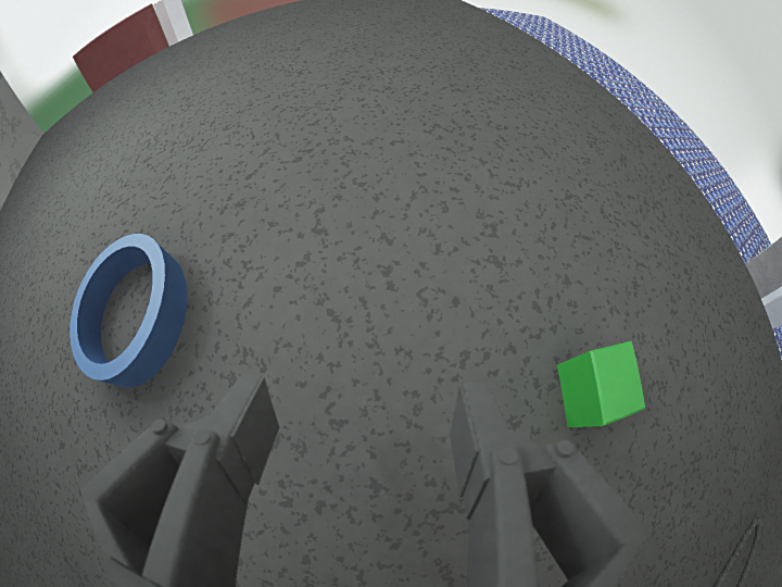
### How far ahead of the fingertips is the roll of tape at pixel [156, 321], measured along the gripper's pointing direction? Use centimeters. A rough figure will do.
Approx. 4 cm.

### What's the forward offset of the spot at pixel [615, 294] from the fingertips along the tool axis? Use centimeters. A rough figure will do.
Approx. 8 cm.

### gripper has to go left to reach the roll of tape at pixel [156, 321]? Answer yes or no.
Yes.

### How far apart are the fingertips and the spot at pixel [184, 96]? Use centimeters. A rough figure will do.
Approx. 41 cm.

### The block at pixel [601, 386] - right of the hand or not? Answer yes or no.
Yes.

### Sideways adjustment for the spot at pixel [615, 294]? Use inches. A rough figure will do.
Right: 6 in.

